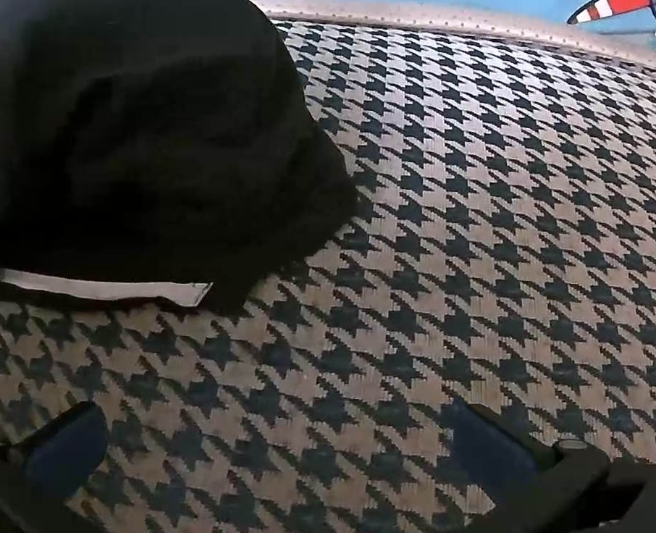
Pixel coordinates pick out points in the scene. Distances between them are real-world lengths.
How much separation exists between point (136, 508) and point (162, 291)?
0.09 m

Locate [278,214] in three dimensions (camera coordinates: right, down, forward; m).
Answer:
(-0.021, -0.022, 0.231)

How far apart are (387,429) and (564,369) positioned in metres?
0.08

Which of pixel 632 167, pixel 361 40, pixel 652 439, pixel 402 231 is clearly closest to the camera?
pixel 652 439

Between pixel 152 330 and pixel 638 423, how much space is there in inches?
8.19

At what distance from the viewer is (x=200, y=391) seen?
19.8 cm

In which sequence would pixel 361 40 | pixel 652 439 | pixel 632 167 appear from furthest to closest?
pixel 361 40 > pixel 632 167 > pixel 652 439

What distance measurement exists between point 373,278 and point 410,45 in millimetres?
220

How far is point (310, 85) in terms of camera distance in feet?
1.08

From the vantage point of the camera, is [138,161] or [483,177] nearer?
[138,161]

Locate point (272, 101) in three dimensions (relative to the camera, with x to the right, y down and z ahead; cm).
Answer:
(-2.3, -7.0, 22.1)

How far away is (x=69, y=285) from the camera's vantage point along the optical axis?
207 mm

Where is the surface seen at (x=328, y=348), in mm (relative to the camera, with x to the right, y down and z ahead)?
(0, 33, 214)

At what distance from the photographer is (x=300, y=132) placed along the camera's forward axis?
23.2 cm

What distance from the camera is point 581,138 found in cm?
30.8

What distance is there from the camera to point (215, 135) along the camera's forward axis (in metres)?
0.20

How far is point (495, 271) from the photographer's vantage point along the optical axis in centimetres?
24.1

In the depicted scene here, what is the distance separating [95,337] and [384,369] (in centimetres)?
12.1

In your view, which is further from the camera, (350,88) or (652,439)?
(350,88)

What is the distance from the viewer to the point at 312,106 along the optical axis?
0.32 metres

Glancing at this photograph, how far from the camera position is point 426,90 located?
0.33 meters

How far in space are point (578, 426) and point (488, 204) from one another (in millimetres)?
123
